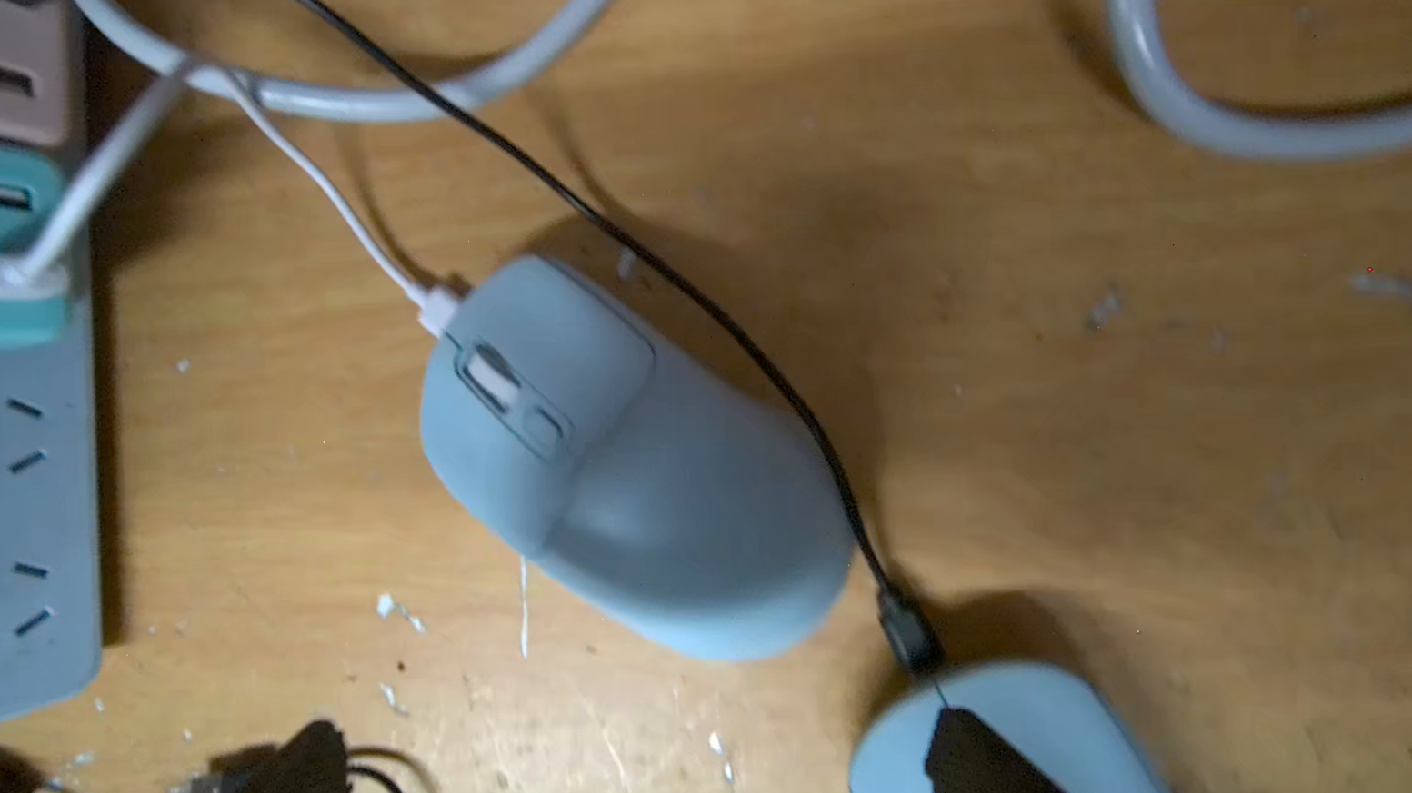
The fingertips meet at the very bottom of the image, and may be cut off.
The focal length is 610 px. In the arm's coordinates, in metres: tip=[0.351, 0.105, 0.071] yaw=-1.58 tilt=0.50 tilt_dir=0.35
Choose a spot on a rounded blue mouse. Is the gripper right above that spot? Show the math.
Rounded blue mouse: at (628, 465)
Going straight down, the gripper lands at: (659, 657)
Offset right in the picture ~ -0.005 m
Offset up in the picture ~ 0.039 m
Picture right, in the arm's axes = (cos(yaw), sin(yaw)) = (cos(-1.58), sin(-1.58)) = (-0.009, -1.000)
Picture up, in the arm's axes = (-sin(yaw), cos(yaw)) = (1.000, -0.009)
Move = offset right * picture right + offset up * picture up = -0.005 * (-0.009, -1.000) + 0.039 * (1.000, -0.009) = (0.039, 0.005) m
Target = tip + move = (0.351, 0.105) + (0.039, 0.005) = (0.390, 0.110) m
Length of the move = sqrt(0.039**2 + 0.005**2) = 0.039 m
Lined up (within 0.02 m)? 0.039 >= 0.02, so no
